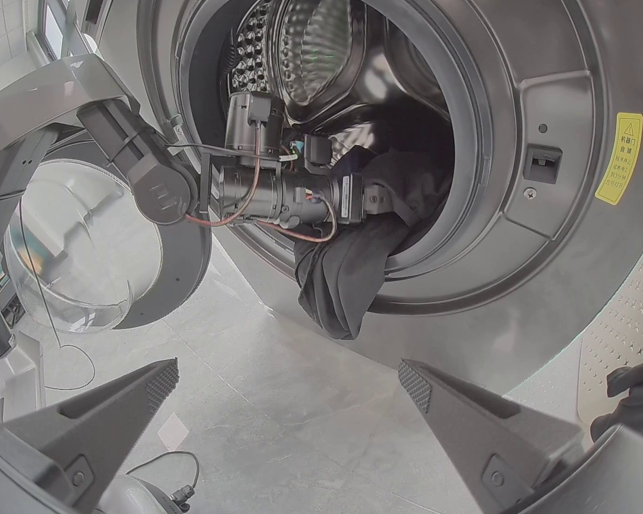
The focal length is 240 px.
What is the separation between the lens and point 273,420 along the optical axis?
465mm

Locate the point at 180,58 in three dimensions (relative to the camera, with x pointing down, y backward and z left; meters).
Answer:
(-0.197, -0.162, 0.132)

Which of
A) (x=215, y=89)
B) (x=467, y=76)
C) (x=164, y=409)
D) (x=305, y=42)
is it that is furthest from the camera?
(x=164, y=409)

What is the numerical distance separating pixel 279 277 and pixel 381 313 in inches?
7.97

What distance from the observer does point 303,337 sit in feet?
1.958

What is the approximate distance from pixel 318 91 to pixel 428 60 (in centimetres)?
40.5

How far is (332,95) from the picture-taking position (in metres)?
0.416

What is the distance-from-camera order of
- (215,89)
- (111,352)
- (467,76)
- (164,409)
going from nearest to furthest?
(467,76), (215,89), (164,409), (111,352)

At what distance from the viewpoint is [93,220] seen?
23.2 cm

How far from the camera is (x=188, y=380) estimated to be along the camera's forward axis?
0.567 metres

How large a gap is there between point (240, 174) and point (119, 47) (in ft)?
0.903

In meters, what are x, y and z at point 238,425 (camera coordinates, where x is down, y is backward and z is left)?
(0.394, -0.466, 0.176)

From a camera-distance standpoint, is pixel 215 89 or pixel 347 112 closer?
pixel 215 89

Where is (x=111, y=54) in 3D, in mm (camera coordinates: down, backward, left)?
(-290, -184, 287)

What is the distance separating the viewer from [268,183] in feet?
0.672

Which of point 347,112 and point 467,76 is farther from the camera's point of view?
point 347,112

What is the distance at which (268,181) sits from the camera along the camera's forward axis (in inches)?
8.06

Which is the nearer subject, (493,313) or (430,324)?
(493,313)

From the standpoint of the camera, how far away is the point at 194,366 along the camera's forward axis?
0.596 metres

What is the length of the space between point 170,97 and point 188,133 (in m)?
0.053

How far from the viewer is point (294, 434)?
1.431 ft

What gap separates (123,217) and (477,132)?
0.400 meters

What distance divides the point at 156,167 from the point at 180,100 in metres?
0.121
